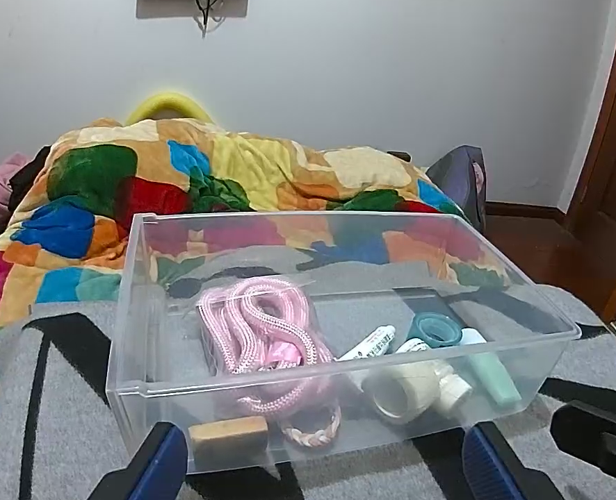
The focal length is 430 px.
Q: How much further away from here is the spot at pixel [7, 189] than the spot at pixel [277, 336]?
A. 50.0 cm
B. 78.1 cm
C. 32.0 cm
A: A.
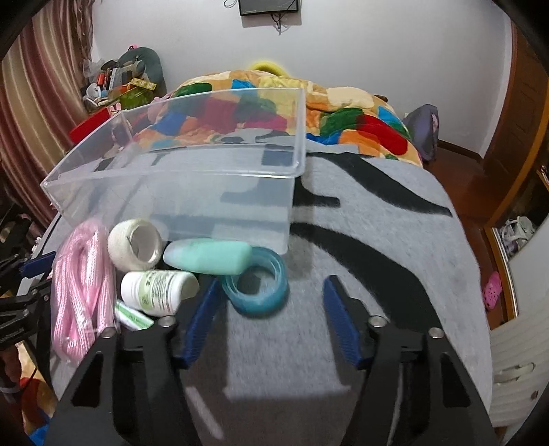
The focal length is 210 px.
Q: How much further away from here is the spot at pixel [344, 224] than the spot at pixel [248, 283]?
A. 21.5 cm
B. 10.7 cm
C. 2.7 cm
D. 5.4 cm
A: C.
